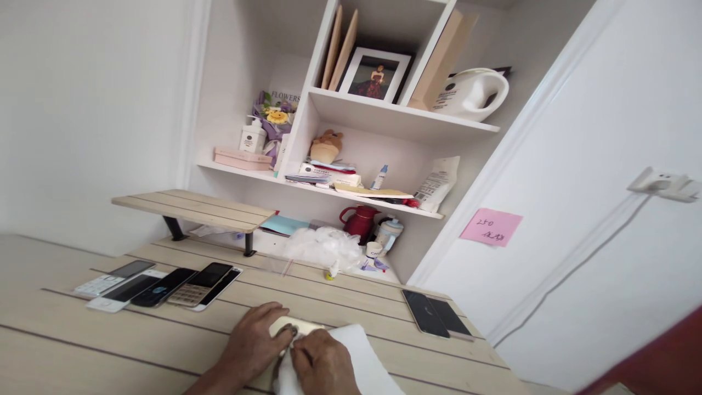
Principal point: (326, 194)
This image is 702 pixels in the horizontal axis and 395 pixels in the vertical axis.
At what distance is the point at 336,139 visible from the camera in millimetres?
750

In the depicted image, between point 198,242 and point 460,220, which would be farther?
point 198,242

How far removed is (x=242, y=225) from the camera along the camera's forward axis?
40.6 cm

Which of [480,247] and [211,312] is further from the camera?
[480,247]

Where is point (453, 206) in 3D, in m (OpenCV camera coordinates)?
(0.425, 0.054, 0.582)

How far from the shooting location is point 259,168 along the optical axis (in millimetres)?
674

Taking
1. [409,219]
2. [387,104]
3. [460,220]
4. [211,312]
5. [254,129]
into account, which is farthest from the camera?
[409,219]

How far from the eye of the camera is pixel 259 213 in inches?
19.69

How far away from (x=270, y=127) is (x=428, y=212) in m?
0.740

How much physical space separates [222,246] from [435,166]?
88.1cm

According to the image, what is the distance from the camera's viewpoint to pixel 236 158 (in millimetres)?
611

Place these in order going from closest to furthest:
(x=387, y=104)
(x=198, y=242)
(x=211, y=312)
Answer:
(x=211, y=312)
(x=387, y=104)
(x=198, y=242)

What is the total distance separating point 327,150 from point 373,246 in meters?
0.598

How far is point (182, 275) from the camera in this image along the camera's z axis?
437 mm

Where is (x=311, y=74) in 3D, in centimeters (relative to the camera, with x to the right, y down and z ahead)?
(-4.1, -42.6, 46.5)

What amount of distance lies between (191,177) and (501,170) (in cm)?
94.6

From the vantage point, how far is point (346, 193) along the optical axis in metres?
0.575

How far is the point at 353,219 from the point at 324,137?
0.526m

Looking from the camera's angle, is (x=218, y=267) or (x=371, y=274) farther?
(x=371, y=274)

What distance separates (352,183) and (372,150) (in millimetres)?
263

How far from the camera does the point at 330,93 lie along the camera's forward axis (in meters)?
0.480

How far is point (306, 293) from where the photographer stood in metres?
0.479

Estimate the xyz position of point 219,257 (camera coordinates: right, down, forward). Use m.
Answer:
(-0.336, 0.264, 0.543)
